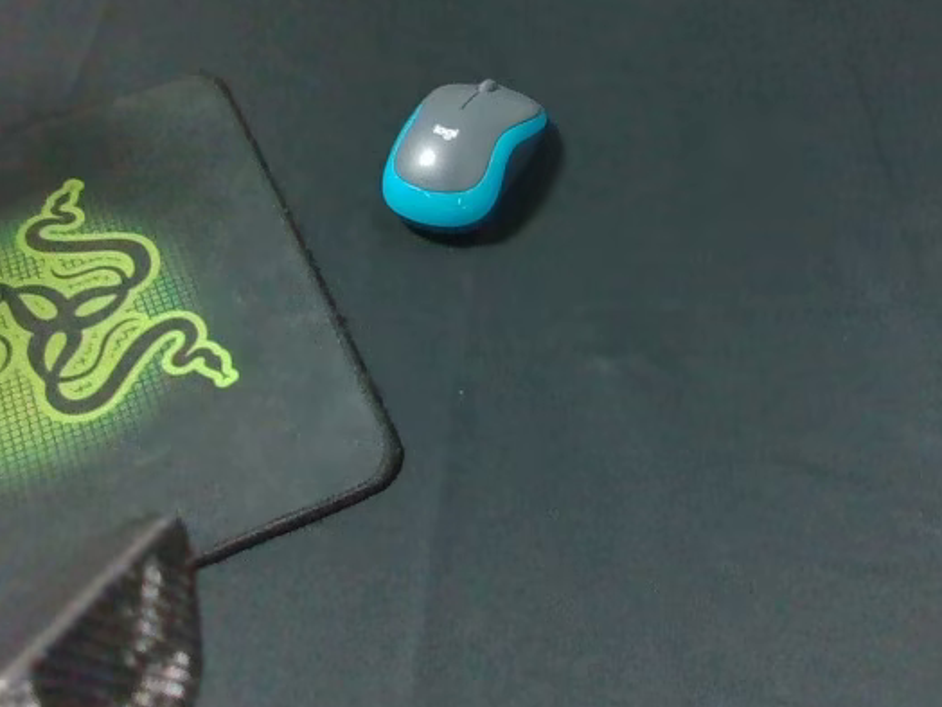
Operator: Is the mouse beyond where the jaws end up after a 25 centimetres advance along their pointing direction?
A: Yes B: No
Robot: A
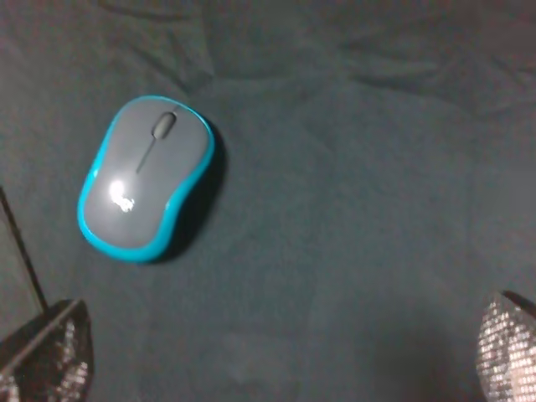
Operator: Is the mouse beyond where the jaws end up after a 10 centimetres advance along their pointing direction?
A: No B: Yes
Robot: B
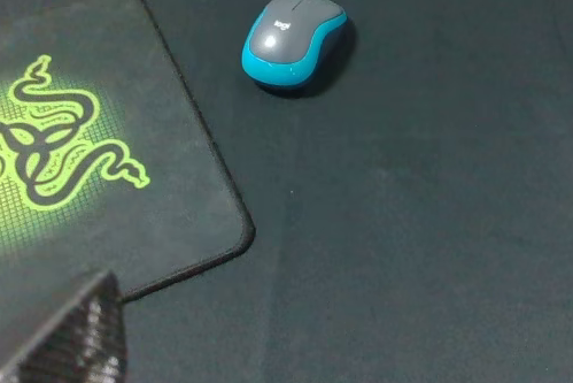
Operator: Is the mouse beyond where the jaws end up after a 90 centimetres advance along their pointing direction?
A: No B: Yes
Robot: A
